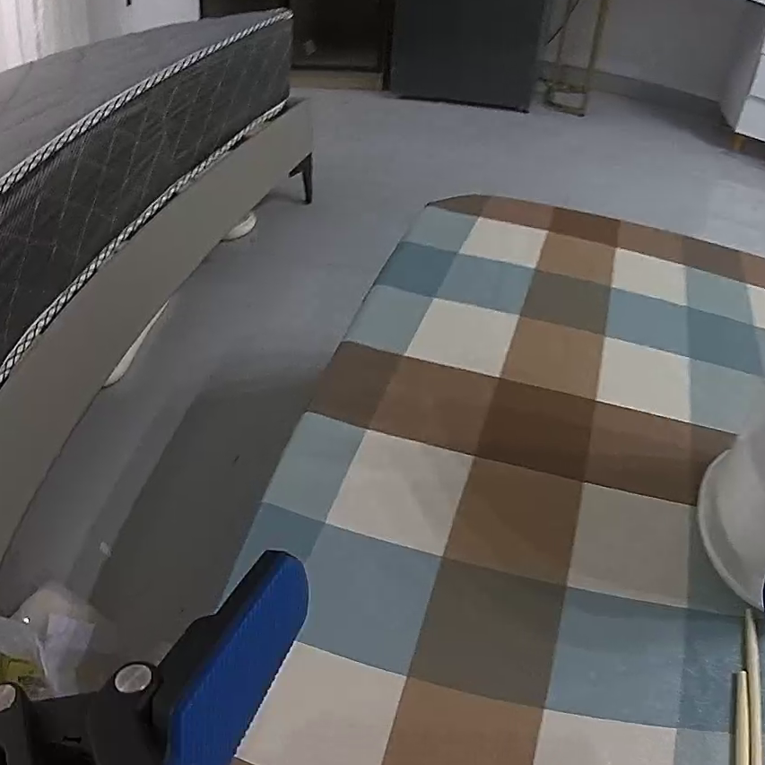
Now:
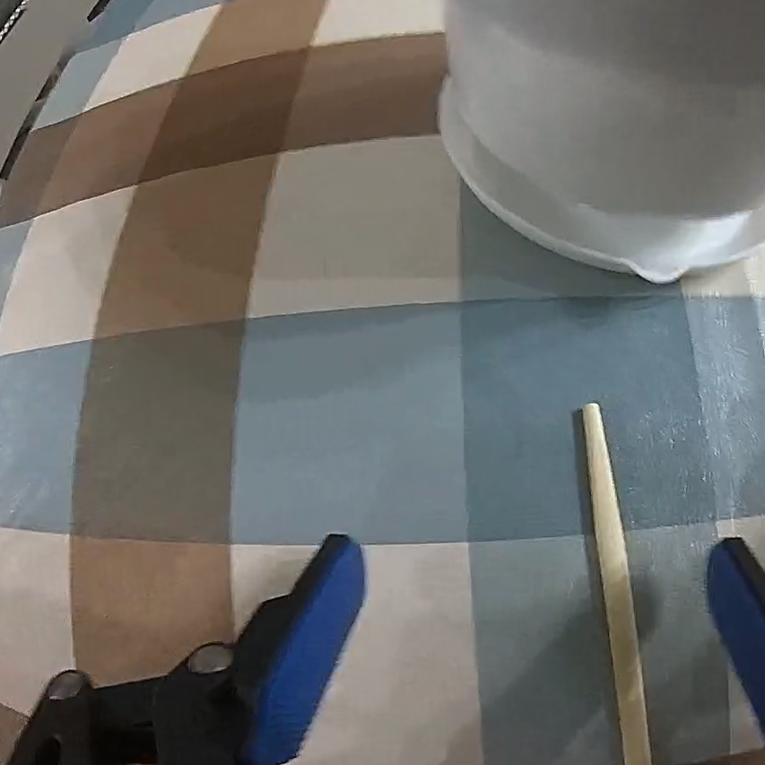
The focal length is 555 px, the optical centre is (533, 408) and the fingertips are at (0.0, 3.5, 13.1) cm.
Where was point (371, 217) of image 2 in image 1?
[643, 549]
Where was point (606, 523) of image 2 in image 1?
[742, 730]
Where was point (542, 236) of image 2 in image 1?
[735, 585]
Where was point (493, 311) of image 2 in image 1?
[702, 618]
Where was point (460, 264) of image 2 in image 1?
[688, 589]
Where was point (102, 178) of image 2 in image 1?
[436, 438]
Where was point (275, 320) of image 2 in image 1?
[579, 594]
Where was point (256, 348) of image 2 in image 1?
[569, 612]
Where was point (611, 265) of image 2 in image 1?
[763, 603]
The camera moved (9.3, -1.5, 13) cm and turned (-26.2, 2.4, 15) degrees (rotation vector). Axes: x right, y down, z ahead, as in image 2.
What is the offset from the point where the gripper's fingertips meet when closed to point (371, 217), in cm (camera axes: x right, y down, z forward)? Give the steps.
Same point in image 1: (643, 549)
Lens distortion: large, but it mostly cancels out here
Corrected for the turn = (643, 549) rotated by (26.2, -2.4, -15) degrees = (618, 263)
Parallax in x = 618 - 371 = 247 px
Pixels from centre = 618 - 533 = 85 px
Depth = (focal length * move right - pixels from centre * move ahead) / parallax = (555 * 9.3 - 85 * 13) / 247 = (5161.5 - 1105) / 247 = 4056.5 / 247 = 16.4 cm
Right of the camera ~ -5.1 cm
Down from the camera ~ -6.1 cm
From the fingertips = (right, down, depth) - fingertips = (-5.1, -6.1, 16.4) - (0.0, 3.5, 13.1) = (-5.1, -9.6, 3.3) cm
Between the fingers? no
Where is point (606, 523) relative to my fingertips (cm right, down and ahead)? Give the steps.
Same point in image 1: (742, 730)
Lens distortion: too large to triangulate
Estimated depth ~ 13.1 cm
Right of the camera = (x - centre x) * depth / focal length = (606 - 533) * 13.1 / 555 = 1.7 cm
Down from the camera = (y - centre y) * depth / focal length = (523 - 408) * 13.1 / 555 = 2.7 cm
From the fingertips = (right, down, depth) - fingertips = (1.7, 2.7, 13.1) - (0.0, 3.5, 13.1) = (1.7, -0.8, 0.0) cm
Between the fingers? yes
